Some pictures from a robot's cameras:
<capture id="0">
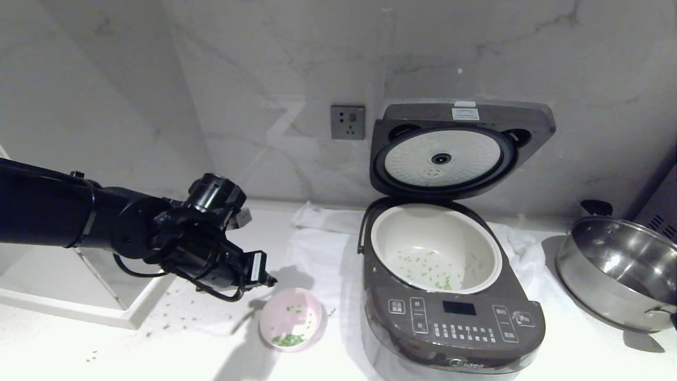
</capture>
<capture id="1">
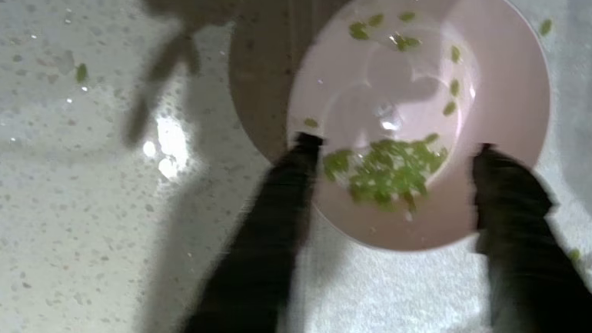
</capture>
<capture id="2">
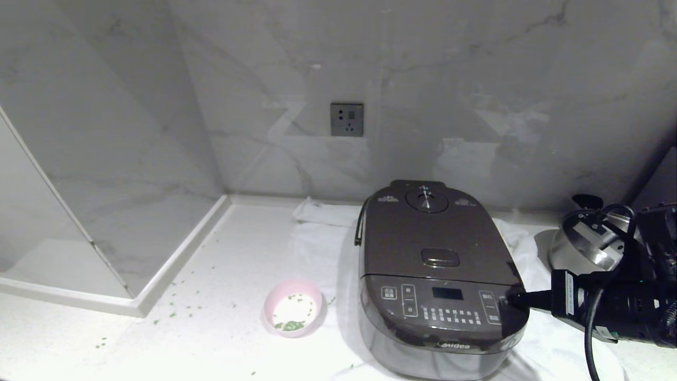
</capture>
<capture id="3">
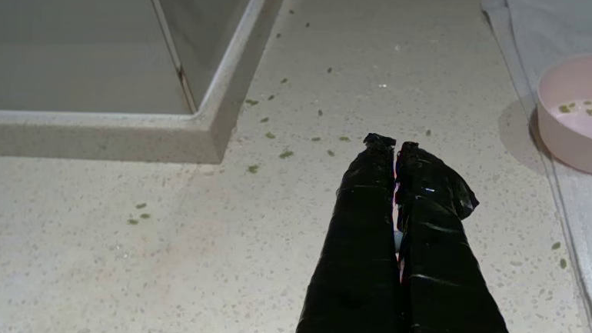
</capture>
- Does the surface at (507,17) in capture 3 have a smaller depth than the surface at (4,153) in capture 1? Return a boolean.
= false
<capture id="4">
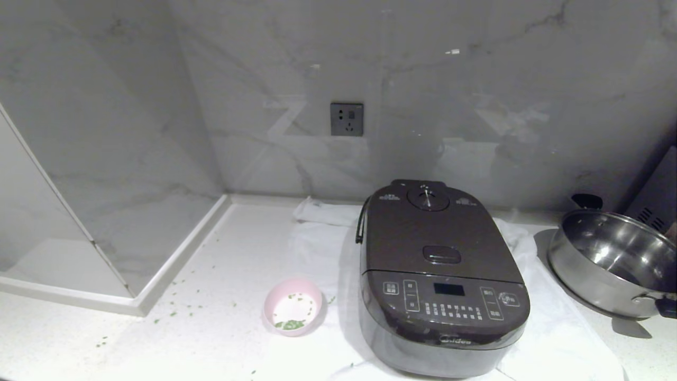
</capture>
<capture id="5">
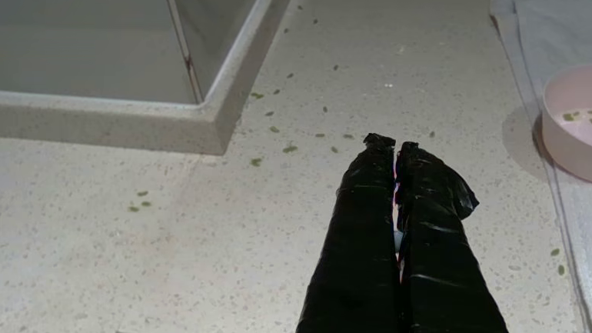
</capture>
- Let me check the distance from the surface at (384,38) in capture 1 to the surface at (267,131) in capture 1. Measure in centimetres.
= 7.3
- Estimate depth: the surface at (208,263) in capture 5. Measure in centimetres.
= 37.6
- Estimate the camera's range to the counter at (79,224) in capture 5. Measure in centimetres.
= 41.6
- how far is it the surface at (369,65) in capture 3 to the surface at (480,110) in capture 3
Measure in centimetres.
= 13.3
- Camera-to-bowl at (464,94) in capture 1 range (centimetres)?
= 25.6
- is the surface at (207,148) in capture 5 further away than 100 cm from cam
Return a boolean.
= false
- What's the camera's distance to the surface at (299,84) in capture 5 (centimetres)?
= 53.0
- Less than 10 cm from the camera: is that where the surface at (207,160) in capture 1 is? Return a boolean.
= false
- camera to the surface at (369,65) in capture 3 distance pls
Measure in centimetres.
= 54.3
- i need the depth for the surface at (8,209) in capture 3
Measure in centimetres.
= 45.1
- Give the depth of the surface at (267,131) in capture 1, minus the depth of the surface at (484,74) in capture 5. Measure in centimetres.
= -25.8
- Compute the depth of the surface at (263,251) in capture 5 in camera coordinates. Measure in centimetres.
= 38.0
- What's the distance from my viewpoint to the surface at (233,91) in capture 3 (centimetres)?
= 49.2
